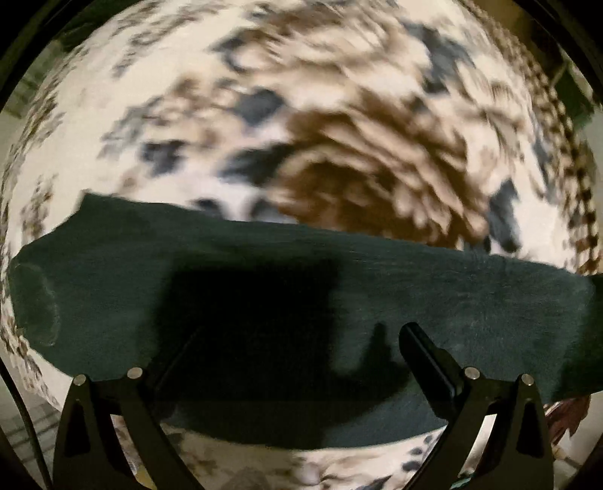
### For the log: distance between the spot at (381,192) and the dark green pants at (471,294)? I need it in centimeters. Tell me briefly.
About 10.0 cm, straight-line.

### The dark green pants at (471,294) — depth? I need it in centimeters. Answer in a sentence.
The depth is 13.3 cm.

### Give the depth of the floral blanket at (339,113) relative to the camera. I need it in centimeters. Tell me briefly.
Estimated at 14.2 cm.

### Depth estimate for the spot at (374,288), please. I need it in centimeters. Tell me briefly.
Roughly 13.7 cm.

